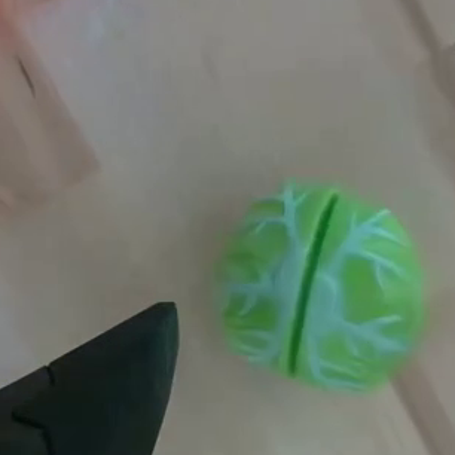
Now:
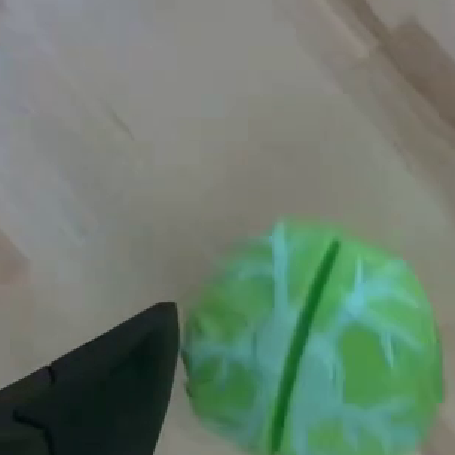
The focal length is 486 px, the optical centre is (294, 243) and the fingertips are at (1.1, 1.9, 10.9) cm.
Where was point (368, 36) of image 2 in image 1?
[422, 45]
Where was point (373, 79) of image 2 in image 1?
[422, 81]
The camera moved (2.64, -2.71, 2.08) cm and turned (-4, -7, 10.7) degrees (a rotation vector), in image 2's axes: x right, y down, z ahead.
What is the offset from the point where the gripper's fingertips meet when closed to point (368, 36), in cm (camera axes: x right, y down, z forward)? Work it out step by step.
Same point in image 1: (422, 45)
Lens distortion: small
Corrected for the turn = (422, 45) rotated by (4, 7, -10.7) degrees = (447, -32)
Shift in x = 447 - 368 = 79 px
Pixels from centre = 447 - 294 = 153 px
Depth = (focal length · move right - pixels from centre · move ahead) / shift = (486 · 2.64 - 153 · 2.08) / 79 = (1283.04 - 318.24) / 79 = 964.8 / 79 = 12.2 cm
Right of the camera = (x - centre x) · depth / focal length = (368 - 294) · 12.2 / 486 = 1.9 cm
Down from the camera = (y - centre y) · depth / focal length = (36 - 243) · 12.2 / 486 = -5.2 cm
Offset = (right, down, depth) - fingertips = (1.9, -5.2, 12.2) - (1.1, 1.9, 10.9) = (0.8, -7.1, 1.3) cm
Would the fingertips close on that exact spot? no
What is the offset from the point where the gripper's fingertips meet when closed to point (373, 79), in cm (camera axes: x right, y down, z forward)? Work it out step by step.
Same point in image 1: (422, 81)
Lens distortion: small
Corrected for the turn = (422, 81) rotated by (4, 7, -10.7) degrees = (454, 7)
Shift in x = 454 - 373 = 81 px
Pixels from centre = 454 - 294 = 160 px
Depth = (focal length · move right - pixels from centre · move ahead) / shift = (486 · 2.64 - 160 · 2.08) / 81 = (1283.04 - 332.8) / 81 = 950.24 / 81 = 11.7 cm
Right of the camera = (x - centre x) · depth / focal length = (373 - 294) · 11.7 / 486 = 1.9 cm
Down from the camera = (y - centre y) · depth / focal length = (79 - 243) · 11.7 / 486 = -3.9 cm
Offset = (right, down, depth) - fingertips = (1.9, -3.9, 11.7) - (1.1, 1.9, 10.9) = (0.8, -5.8, 0.8) cm
Would the fingertips close on that exact spot? no
